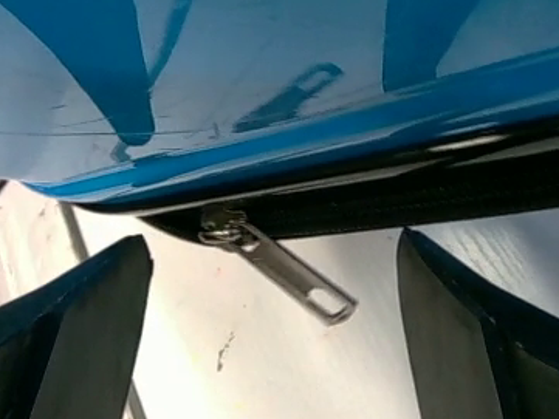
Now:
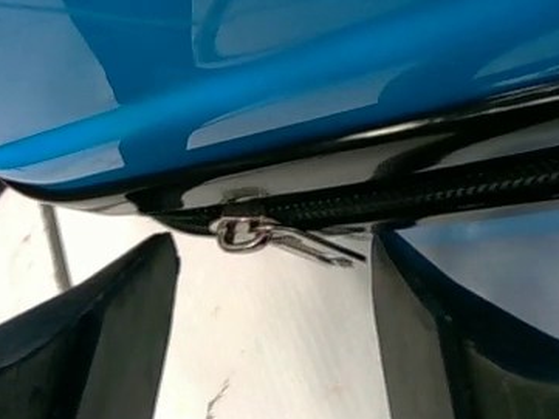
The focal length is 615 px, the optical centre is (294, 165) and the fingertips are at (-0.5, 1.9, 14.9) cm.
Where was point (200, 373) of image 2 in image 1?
[207, 325]
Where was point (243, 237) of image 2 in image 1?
[224, 232]
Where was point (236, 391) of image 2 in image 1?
[242, 342]
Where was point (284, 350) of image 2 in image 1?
[288, 304]
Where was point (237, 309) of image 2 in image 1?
[237, 270]
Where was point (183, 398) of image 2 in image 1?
[194, 346]
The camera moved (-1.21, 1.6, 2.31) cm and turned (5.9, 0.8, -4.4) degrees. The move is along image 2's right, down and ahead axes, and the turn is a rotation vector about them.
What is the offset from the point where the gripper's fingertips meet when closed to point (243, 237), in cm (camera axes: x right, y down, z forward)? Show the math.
Match in image 1: (224, 232)
Lens distortion: small
With the camera's turn undone = (224, 232) rotated by (-5.9, -0.8, 4.4) degrees = (207, 291)
Shift in y = 291 - 237 = 54 px
Pixels from centre = 291 - 165 = 126 px
Depth = (focal length * move down - pixels from centre * move ahead) / shift = (615 * 1.6 - 126 * 2.31) / 54 = (984 - 291.06) / 54 = 692.94 / 54 = 12.8 cm
Right of the camera = (x - centre x) * depth / focal length = (243 - 294) * 12.8 / 615 = -1.1 cm
Down from the camera = (y - centre y) * depth / focal length = (237 - 165) * 12.8 / 615 = 1.5 cm
Offset = (right, down, depth) - fingertips = (-1.1, 1.5, 12.8) - (-0.5, 1.9, 14.9) = (-0.6, -0.4, -2.1) cm
Between the fingers? no
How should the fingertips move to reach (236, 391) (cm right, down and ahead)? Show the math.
Match in image 1: (242, 342)
Lens distortion: small
With the camera's turn undone = (242, 342) rotated by (-5.9, -0.8, 4.4) degrees = (215, 408)
Shift in x = 215 - 236 = -21 px
Pixels from centre = 215 - 294 = -79 px
Depth = (focal length * move right - pixels from centre * move ahead) / shift = (615 * (-1.21) - (-79) * 2.31) / (-21) = (-744.15 - (-182.49)) / (-21) = -561.66 / (-21) = 26.7 cm
Right of the camera ≈ -2.5 cm
Down from the camera ≈ 10.0 cm
Offset = (right, down, depth) - fingertips = (-2.5, 10.0, 26.7) - (-0.5, 1.9, 14.9) = (-2.0, 8.1, 11.8) cm
Between the fingers? no
